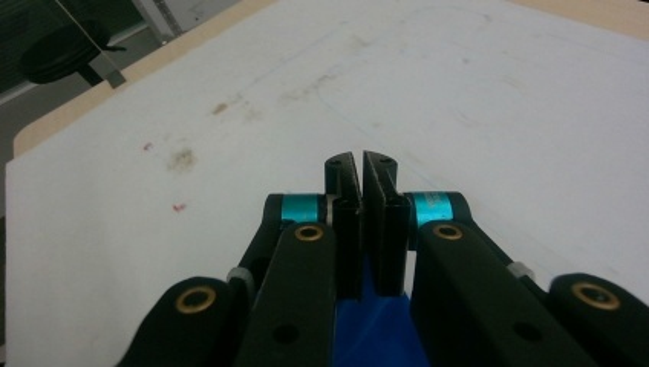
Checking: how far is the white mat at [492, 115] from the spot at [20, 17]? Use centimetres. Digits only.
247.8
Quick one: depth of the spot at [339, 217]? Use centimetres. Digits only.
8.5
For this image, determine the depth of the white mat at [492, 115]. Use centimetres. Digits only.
24.6
